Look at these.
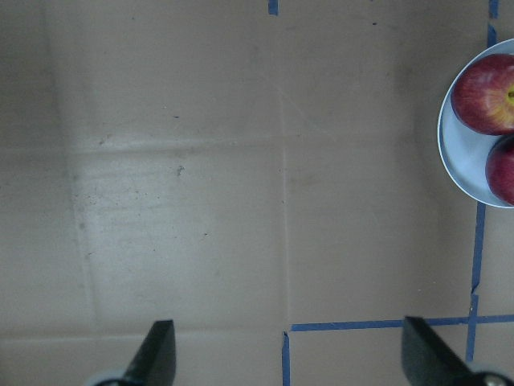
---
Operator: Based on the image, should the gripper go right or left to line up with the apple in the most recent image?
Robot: Right.
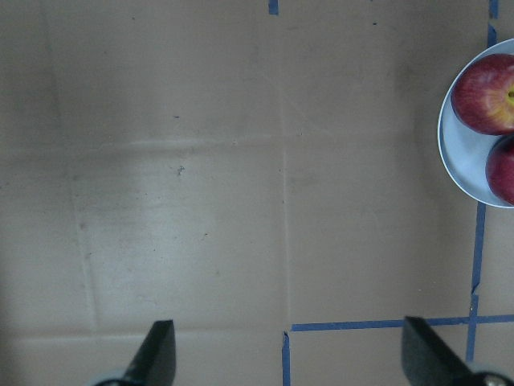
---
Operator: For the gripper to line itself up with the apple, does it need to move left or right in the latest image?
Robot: Right.
